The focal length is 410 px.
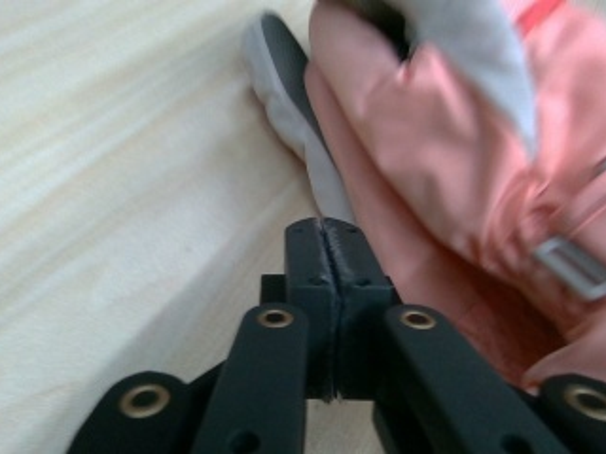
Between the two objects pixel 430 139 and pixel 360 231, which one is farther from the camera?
pixel 430 139

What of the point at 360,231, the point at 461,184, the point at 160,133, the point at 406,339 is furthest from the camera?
the point at 160,133

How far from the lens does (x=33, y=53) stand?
166 millimetres

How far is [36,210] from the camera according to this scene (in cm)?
13.5

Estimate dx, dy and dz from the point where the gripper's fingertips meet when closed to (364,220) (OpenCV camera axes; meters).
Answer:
(0.015, -0.010, 0.020)

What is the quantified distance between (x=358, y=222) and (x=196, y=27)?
0.133 metres

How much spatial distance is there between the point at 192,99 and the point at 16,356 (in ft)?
0.381

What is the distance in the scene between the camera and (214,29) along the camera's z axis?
0.657 feet

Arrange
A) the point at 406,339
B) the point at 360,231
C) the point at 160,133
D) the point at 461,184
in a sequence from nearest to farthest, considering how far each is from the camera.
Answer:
1. the point at 406,339
2. the point at 360,231
3. the point at 461,184
4. the point at 160,133

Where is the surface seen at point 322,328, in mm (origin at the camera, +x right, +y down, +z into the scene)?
(4, 19, 78)

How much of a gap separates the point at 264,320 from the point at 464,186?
0.269ft

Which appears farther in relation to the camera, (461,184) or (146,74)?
(146,74)

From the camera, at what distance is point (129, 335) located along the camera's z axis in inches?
4.85

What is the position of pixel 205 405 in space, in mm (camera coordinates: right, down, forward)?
(-14, 26, 60)

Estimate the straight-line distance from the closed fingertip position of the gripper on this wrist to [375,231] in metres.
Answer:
0.025

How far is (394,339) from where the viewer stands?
0.067m

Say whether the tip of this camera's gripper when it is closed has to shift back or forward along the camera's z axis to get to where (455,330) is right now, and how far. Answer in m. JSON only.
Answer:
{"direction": "back", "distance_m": 0.045}

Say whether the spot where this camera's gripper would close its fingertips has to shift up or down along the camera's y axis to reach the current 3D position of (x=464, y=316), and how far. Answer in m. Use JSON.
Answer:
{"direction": "down", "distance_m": 0.018}

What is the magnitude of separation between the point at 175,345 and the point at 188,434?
0.076 metres

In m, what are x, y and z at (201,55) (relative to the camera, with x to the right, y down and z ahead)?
(-0.047, -0.080, 0.189)

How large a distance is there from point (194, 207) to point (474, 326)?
101 mm

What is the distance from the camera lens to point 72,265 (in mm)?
129

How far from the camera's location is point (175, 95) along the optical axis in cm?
17.3

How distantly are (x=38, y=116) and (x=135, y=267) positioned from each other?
2.95 inches

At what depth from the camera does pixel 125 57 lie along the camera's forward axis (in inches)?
6.97

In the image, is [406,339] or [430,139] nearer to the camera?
[406,339]

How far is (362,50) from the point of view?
125 millimetres
